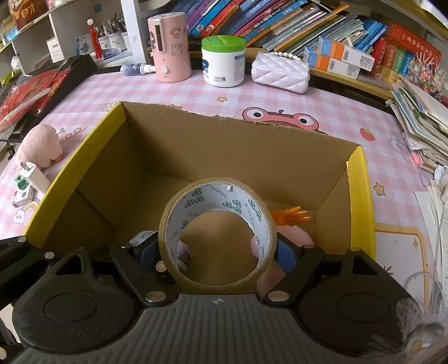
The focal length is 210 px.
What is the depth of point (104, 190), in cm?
20.2
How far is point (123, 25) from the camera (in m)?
0.53
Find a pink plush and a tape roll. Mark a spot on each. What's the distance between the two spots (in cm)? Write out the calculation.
Pink plush: pixel (39, 148), depth: about 26.3 cm
Tape roll: pixel (206, 195), depth: about 15.0 cm
Gap across the image: about 30.9 cm
Depth gap = 26.3 - 15.0 = 11.3 cm
Distance = sqrt(gap across the image^2 + depth gap^2) = sqrt(30.9^2 + 11.3^2) = 32.9 cm
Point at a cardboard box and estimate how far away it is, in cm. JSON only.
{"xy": [336, 66], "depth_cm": 39.2}
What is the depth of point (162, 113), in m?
0.19
